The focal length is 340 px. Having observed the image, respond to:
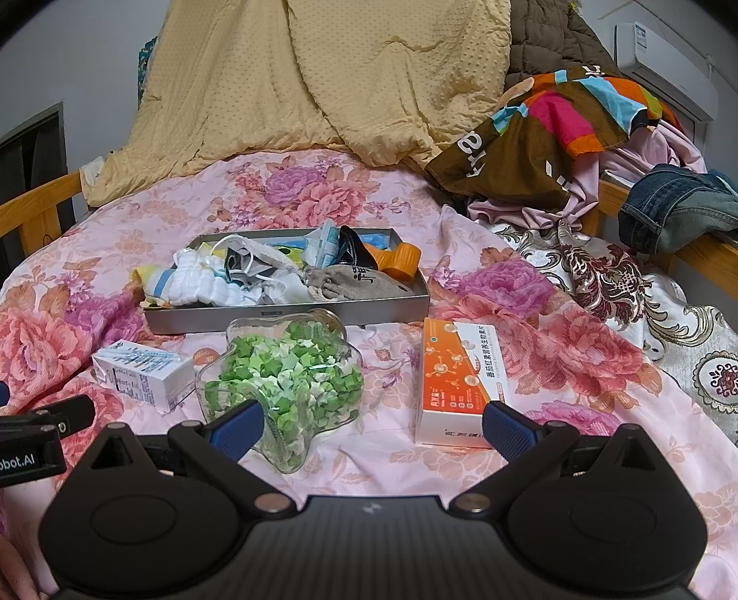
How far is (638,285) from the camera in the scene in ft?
1.032

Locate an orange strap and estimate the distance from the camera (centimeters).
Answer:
(396, 258), 44.2 centimeters

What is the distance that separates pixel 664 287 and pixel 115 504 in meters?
0.473

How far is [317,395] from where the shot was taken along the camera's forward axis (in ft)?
0.881

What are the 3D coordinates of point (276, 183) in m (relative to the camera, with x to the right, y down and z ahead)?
(-0.216, -0.306, 0.701)

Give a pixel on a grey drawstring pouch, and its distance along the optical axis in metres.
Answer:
(350, 281), 0.416 metres

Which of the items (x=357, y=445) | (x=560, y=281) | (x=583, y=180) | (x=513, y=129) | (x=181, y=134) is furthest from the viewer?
(x=181, y=134)

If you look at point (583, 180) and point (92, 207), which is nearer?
point (583, 180)

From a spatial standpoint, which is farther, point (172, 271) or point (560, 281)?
point (560, 281)

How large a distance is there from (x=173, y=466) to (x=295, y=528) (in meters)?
0.049

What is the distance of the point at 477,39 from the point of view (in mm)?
609

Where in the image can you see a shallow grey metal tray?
(286, 314)

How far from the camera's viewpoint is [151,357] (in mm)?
294

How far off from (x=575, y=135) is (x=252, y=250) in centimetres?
56.2

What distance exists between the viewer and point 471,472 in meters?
0.229

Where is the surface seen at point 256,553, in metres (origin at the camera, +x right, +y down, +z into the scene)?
(-0.018, 0.036, 0.041)

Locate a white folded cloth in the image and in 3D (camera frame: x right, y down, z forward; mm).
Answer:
(202, 281), at (-195, -44, 355)

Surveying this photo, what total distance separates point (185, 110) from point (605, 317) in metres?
1.171

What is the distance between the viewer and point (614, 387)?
0.258 m

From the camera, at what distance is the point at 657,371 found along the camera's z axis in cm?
25.1

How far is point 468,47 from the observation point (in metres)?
0.628
